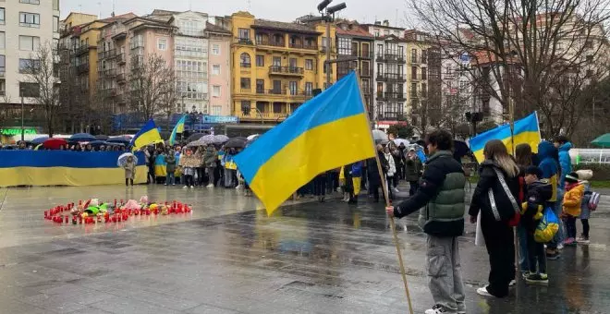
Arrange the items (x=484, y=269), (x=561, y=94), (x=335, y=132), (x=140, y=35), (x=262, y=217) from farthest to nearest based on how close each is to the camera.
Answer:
1. (x=140, y=35)
2. (x=561, y=94)
3. (x=262, y=217)
4. (x=484, y=269)
5. (x=335, y=132)

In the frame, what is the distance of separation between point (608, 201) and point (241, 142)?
12897mm

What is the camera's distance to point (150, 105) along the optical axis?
54500 millimetres

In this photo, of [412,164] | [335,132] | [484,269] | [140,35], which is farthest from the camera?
[140,35]

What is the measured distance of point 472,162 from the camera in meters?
33.3

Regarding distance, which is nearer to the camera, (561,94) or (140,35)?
(561,94)

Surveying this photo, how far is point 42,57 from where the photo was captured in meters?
56.7

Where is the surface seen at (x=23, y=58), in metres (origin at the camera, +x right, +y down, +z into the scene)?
(-33.86, -11.84, 70.94)

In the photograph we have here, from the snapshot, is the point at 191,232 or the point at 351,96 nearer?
the point at 351,96

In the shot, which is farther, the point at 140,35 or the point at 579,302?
the point at 140,35

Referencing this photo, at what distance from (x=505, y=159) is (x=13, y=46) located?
7533 cm

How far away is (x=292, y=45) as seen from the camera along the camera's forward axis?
257ft

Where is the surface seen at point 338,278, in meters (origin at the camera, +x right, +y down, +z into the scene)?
(0.43, 1.56, 7.57)

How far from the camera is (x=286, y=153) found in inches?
230

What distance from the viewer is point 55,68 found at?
61.1 metres

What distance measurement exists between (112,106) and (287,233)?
64738 mm

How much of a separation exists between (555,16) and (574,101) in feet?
11.1

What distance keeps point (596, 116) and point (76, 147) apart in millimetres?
36638

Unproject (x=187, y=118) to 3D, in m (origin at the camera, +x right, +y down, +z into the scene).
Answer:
(-12.12, -3.94, 60.62)

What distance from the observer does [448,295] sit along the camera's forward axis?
5.80m

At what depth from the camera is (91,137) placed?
36.7 m

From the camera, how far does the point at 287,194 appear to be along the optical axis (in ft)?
18.8

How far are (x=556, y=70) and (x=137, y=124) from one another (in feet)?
145
